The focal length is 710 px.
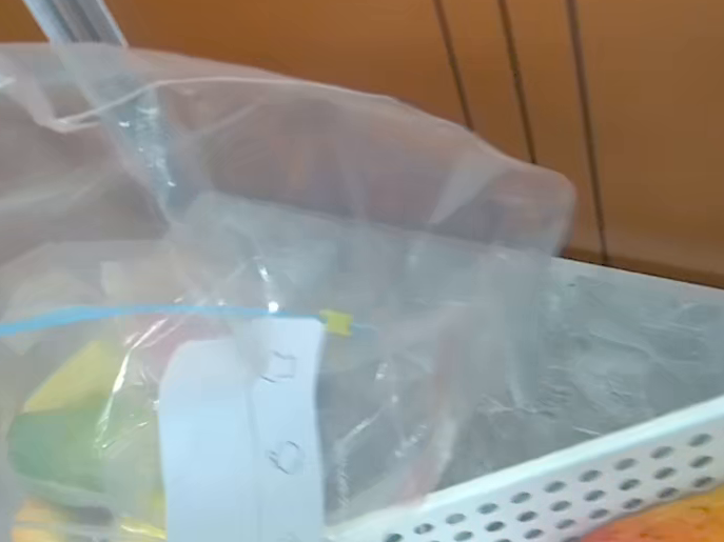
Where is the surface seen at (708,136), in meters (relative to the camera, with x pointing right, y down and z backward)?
(0.175, -0.064, -0.427)

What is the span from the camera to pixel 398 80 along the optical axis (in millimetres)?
509

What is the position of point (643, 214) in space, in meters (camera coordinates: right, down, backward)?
(0.165, -0.031, -0.487)

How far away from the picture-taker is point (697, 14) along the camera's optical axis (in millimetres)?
383

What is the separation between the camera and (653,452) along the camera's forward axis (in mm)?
329

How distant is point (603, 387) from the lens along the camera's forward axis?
1.428 feet

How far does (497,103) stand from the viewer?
481mm

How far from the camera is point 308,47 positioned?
0.528 metres

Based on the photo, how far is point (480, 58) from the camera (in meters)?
0.463

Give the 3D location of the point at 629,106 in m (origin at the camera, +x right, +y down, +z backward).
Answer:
(0.140, -0.083, -0.437)

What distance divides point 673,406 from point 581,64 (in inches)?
7.11

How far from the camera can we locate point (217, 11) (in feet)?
1.787

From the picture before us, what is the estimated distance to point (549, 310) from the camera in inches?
18.97
